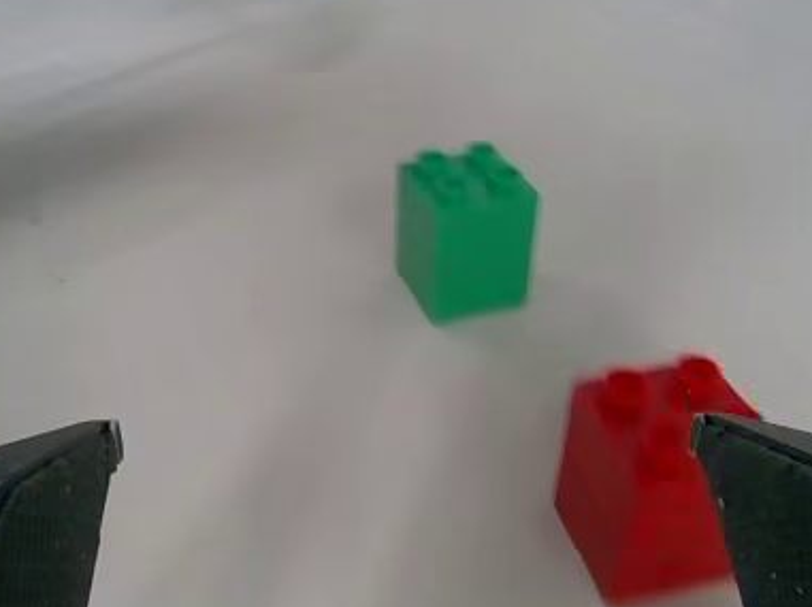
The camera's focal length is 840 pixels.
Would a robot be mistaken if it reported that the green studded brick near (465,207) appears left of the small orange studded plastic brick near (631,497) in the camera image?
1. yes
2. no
2
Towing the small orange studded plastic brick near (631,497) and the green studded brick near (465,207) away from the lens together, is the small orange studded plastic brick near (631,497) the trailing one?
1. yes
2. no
1
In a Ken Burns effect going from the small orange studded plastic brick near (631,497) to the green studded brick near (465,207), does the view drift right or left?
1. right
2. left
2
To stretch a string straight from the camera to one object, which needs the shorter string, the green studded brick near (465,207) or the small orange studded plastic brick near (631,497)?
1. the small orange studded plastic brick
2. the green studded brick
1
